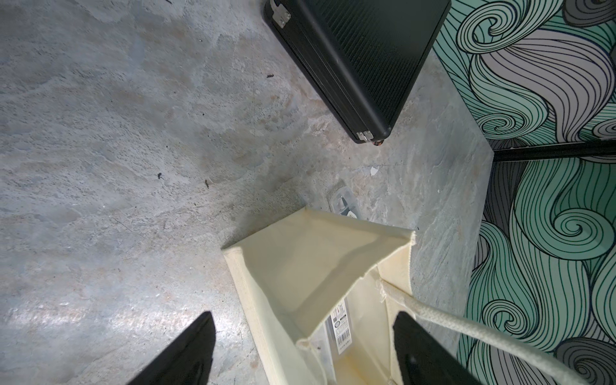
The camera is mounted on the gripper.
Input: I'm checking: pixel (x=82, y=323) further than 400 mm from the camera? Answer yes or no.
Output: no
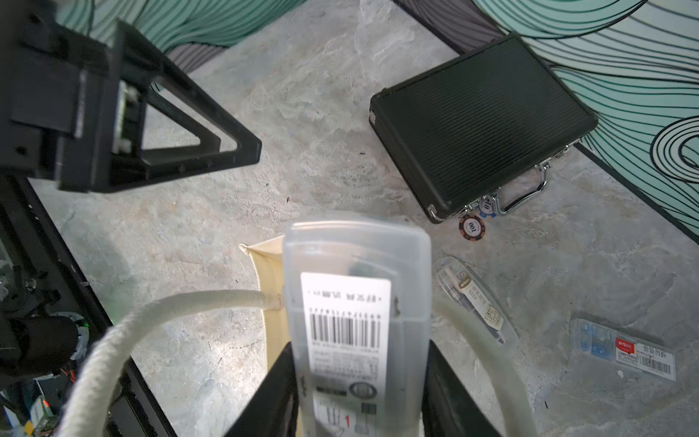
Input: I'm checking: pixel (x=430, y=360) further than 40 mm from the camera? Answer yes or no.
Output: yes
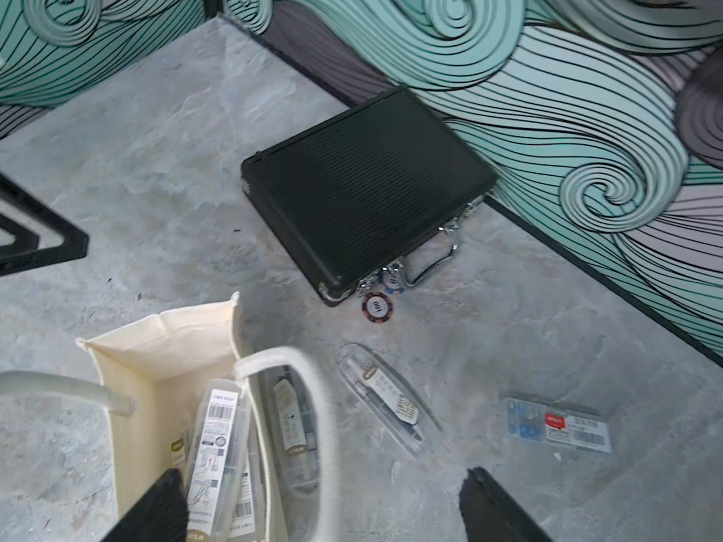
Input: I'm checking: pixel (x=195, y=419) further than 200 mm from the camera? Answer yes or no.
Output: yes
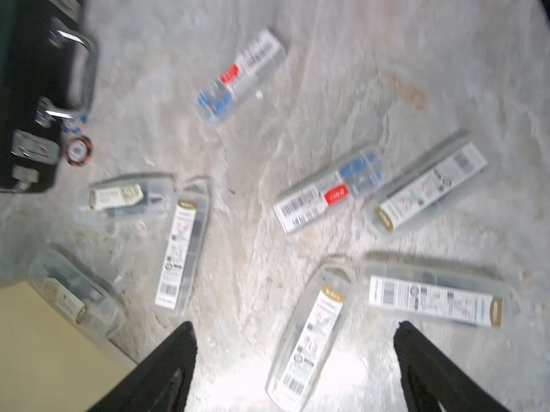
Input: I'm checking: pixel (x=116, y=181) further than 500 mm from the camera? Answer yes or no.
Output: no
